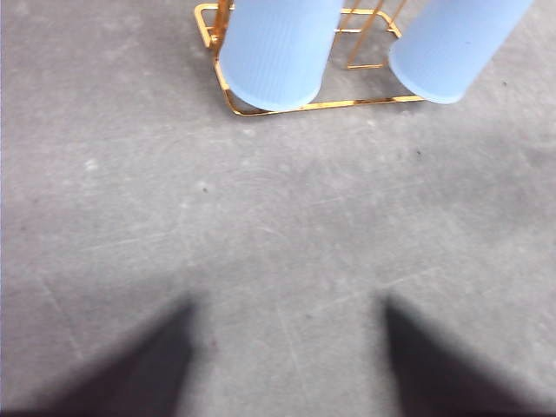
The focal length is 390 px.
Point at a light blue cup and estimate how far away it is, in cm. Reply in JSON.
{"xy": [274, 51], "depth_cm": 26.3}
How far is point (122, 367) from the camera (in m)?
0.08
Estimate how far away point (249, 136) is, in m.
0.34
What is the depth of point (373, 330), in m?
0.10
